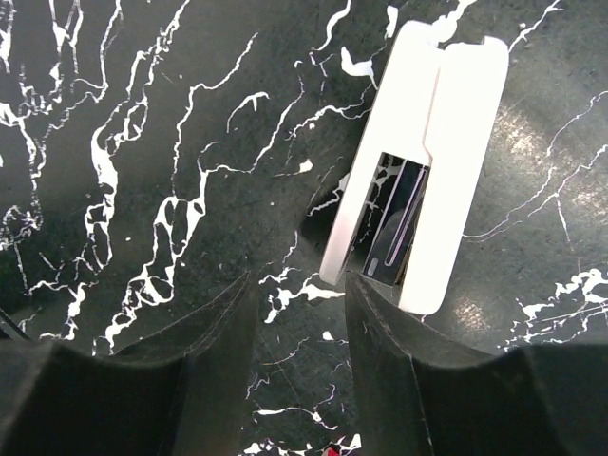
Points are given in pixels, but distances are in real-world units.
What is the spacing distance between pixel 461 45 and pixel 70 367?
0.131 m

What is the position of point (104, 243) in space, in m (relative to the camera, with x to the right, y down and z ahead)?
(-0.125, 0.007, 0.232)

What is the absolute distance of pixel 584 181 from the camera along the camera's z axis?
140 mm

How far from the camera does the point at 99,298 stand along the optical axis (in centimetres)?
25.0

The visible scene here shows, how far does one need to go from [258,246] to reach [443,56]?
12.1 cm

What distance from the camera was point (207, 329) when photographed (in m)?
0.088

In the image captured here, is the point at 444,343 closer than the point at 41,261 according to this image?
Yes

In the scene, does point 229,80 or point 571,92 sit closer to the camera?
point 571,92

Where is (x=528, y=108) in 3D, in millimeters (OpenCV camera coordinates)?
(84, -46, 139)

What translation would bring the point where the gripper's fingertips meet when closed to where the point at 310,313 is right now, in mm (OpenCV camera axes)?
(5, 23, 49)

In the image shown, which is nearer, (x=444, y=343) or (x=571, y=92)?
(x=444, y=343)

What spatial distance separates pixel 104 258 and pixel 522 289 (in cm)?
23.5

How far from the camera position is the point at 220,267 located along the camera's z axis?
0.682 ft

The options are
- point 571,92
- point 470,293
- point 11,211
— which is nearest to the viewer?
point 571,92

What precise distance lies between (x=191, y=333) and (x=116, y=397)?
40mm

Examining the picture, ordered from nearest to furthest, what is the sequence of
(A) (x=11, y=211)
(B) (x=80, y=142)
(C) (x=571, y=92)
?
1. (C) (x=571, y=92)
2. (B) (x=80, y=142)
3. (A) (x=11, y=211)

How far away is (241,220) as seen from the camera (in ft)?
0.637

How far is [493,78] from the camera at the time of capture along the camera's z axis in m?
0.118

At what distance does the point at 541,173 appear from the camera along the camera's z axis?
0.472ft

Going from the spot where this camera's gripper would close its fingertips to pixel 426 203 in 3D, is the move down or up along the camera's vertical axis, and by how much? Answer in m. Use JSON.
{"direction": "up", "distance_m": 0.030}

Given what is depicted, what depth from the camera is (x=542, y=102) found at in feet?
0.449

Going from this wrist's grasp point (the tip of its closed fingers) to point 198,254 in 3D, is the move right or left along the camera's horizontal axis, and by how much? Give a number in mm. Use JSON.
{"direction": "left", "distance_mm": 59}

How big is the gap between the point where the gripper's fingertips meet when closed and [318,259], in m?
0.039

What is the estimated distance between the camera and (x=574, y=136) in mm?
137

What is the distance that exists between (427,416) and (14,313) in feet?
1.109

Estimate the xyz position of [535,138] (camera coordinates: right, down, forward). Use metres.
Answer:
(0.088, -0.036, 0.141)

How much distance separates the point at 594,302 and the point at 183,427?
0.167 meters
